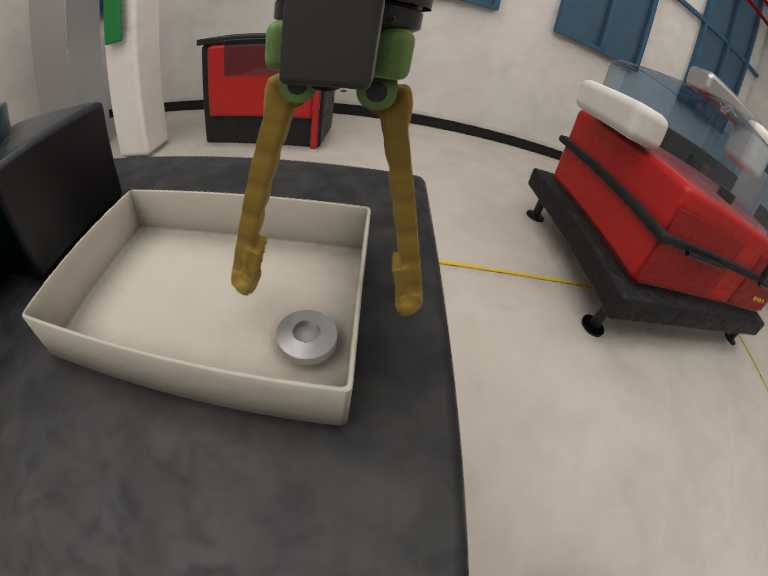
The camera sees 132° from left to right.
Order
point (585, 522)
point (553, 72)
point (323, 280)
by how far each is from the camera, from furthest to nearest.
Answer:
point (553, 72), point (585, 522), point (323, 280)

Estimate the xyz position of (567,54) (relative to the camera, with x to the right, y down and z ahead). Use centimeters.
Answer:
(196.2, -249.6, 255.2)

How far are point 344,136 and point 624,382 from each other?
2718mm

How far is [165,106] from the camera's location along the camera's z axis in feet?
9.79

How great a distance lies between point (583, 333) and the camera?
1.39 meters

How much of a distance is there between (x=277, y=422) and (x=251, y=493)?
0.162 ft

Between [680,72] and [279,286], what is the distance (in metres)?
5.07

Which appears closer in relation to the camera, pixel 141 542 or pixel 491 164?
pixel 141 542

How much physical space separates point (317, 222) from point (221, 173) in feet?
0.72

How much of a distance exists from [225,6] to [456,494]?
4061mm

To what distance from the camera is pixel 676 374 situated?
1263 millimetres

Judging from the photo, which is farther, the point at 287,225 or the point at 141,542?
the point at 287,225

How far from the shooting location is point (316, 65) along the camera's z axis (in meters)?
0.09

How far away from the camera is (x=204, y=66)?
1864 millimetres

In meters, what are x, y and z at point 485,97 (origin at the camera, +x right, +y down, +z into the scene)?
(1.083, -2.033, 3.033)

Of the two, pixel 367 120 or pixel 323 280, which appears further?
pixel 367 120

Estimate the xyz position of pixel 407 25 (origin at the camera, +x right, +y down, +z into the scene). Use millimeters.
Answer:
(9, -100, 98)

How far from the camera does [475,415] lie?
40.65 inches

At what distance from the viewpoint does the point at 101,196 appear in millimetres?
296

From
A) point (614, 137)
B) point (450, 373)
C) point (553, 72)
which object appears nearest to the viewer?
point (450, 373)

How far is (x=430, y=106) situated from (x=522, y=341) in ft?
9.33

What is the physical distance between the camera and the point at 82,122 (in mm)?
228

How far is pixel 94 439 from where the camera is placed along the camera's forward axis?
146 mm
